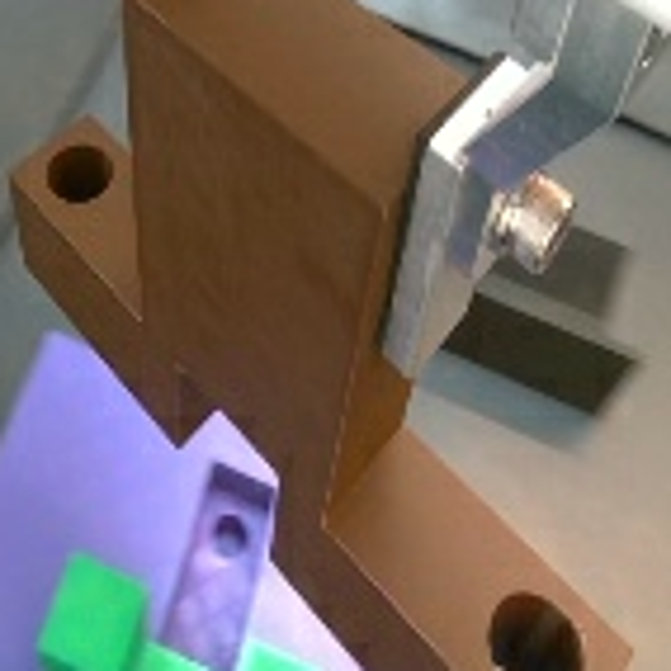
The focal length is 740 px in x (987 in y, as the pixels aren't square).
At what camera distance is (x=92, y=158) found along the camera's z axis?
0.762 feet

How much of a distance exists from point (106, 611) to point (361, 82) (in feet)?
0.62

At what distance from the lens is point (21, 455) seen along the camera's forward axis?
1.101 ft

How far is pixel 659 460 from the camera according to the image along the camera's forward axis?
0.49 meters

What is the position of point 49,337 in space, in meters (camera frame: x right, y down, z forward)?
(-0.147, 0.001, 0.367)

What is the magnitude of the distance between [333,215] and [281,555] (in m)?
0.10

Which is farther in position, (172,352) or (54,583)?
(54,583)

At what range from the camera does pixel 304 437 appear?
0.16m

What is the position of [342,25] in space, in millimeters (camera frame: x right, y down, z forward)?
(1, -45, 144)

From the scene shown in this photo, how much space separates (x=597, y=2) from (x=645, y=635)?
1.296 ft

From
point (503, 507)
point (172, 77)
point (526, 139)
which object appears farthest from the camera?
point (503, 507)

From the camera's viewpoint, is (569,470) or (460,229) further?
(569,470)

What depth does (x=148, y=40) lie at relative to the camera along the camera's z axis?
0.14 m

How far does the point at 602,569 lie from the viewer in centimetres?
44.4

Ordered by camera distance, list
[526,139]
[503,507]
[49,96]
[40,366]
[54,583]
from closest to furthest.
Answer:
[526,139], [54,583], [40,366], [503,507], [49,96]

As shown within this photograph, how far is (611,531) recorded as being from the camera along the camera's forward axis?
1.497 ft

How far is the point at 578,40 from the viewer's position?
0.324ft

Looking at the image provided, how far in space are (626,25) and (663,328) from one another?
0.49 meters

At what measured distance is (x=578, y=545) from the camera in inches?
17.62

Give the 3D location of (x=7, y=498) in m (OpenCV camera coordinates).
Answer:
(-0.151, 0.057, 0.325)

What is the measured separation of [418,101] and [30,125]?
41.5 cm
